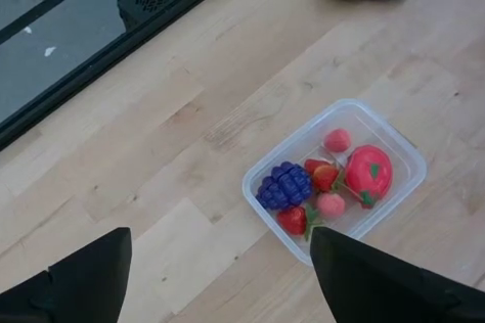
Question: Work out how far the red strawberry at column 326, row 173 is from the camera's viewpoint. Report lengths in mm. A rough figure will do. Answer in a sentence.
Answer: The depth is 353 mm.

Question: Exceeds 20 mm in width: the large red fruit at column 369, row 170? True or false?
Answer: True.

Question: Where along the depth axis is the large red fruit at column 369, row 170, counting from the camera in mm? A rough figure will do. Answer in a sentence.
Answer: It's about 346 mm away.

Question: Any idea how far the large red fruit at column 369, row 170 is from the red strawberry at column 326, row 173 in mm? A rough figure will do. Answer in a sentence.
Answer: They're about 44 mm apart.

